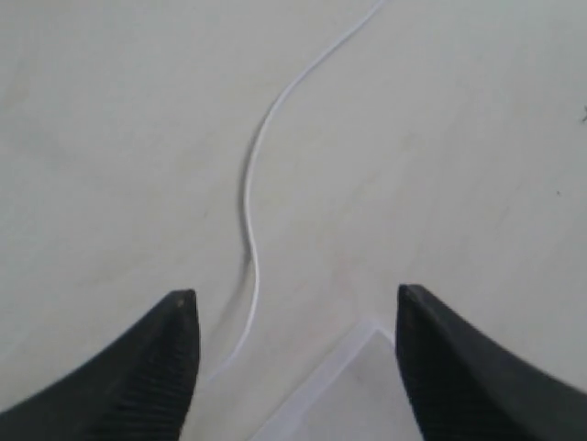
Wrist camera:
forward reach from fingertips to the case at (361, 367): 4.4 cm
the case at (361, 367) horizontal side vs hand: right
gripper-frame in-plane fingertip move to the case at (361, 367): right by 2.6 cm, down by 5.4 cm
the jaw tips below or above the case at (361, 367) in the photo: above
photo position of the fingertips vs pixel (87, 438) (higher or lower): higher
